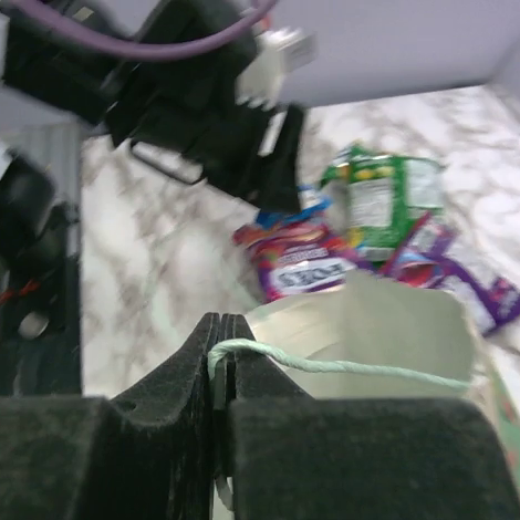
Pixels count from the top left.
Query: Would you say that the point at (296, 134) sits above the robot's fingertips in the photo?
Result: yes
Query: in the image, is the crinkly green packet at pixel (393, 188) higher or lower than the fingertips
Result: higher
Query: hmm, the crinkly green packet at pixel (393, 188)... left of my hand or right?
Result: right
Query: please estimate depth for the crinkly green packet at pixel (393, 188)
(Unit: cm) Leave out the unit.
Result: 51.3
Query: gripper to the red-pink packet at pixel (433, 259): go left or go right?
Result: right
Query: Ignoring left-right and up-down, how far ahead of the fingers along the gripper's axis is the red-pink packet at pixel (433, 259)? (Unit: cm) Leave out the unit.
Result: 22.7
